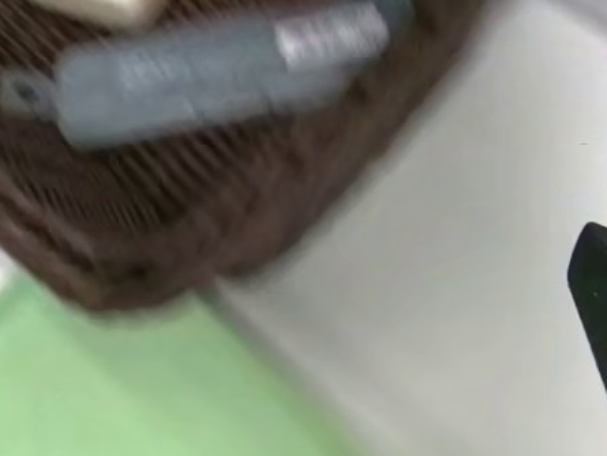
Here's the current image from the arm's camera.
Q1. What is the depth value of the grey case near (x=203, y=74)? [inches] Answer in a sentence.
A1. Its depth is about 12.1 inches.

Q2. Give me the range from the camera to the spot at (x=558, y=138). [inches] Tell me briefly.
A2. Close to 12.7 inches.

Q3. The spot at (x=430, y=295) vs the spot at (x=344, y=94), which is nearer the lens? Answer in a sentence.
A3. Pretty sure it's the spot at (x=344, y=94).

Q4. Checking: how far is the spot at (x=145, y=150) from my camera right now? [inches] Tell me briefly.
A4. About 12.4 inches from the camera.

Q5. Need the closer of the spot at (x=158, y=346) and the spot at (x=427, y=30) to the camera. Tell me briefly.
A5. Looks like the spot at (x=427, y=30).

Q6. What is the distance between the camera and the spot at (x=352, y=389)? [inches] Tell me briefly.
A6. Roughly 11.4 inches.

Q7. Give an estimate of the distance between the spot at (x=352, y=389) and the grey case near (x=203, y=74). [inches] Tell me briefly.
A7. roughly 4.6 inches

